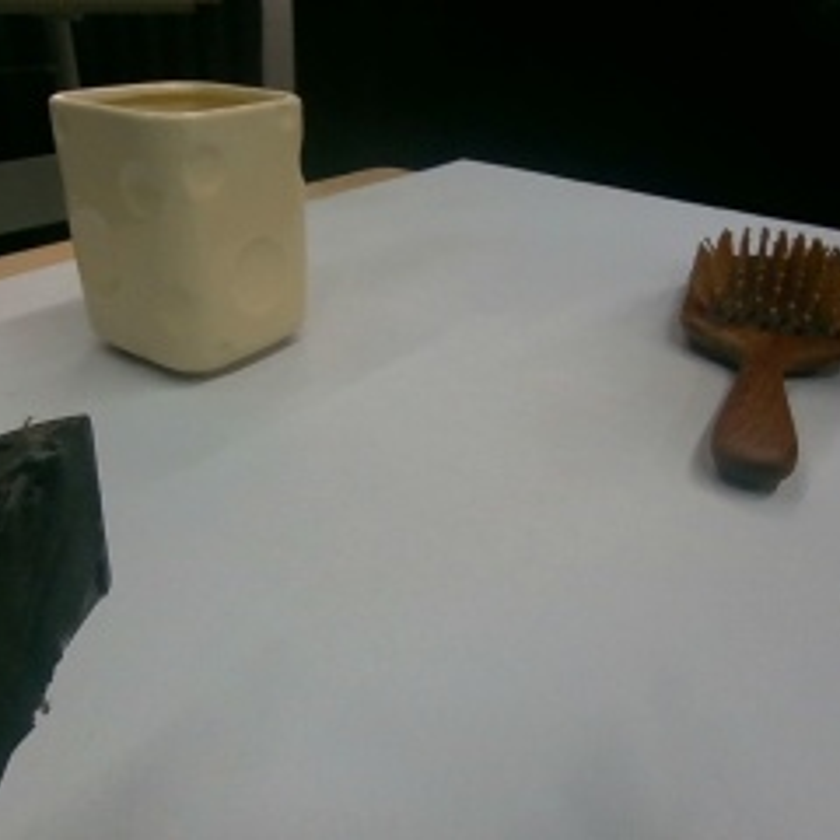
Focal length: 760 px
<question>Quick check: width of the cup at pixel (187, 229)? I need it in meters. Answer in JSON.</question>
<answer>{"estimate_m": 0.098}</answer>
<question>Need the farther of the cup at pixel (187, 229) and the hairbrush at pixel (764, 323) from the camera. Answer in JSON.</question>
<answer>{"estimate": "hairbrush"}</answer>
